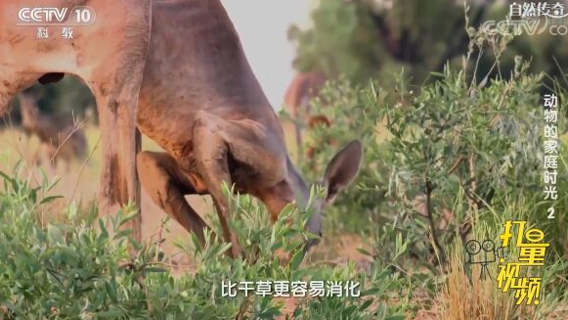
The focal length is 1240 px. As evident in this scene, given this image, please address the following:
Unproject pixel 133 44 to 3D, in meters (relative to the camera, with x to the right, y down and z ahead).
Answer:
(-0.70, -0.54, 5.78)

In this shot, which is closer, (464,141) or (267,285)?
(267,285)

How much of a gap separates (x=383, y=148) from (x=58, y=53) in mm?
3185

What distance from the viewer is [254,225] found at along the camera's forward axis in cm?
445

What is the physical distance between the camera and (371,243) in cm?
696

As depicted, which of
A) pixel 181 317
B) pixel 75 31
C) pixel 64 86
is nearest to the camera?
pixel 181 317

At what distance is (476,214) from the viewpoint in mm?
5758

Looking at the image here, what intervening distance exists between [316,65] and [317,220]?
53.1ft

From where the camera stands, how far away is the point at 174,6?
6437 mm

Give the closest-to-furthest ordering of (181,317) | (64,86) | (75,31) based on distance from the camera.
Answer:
1. (181,317)
2. (75,31)
3. (64,86)

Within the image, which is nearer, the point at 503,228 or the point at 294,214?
the point at 294,214

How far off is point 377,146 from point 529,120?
231 centimetres

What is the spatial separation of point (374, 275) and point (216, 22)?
2361 mm

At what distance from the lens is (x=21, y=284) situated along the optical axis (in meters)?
4.17

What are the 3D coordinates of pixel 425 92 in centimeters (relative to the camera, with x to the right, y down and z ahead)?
(73, -35, 641)

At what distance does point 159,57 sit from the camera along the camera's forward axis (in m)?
6.30

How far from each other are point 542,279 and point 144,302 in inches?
85.3

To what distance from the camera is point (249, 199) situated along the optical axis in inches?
177

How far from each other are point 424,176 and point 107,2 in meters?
1.83

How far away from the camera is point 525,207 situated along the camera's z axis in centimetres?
635

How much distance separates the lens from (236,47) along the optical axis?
6.64 m

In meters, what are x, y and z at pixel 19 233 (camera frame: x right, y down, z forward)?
(-0.90, 0.25, 4.24)
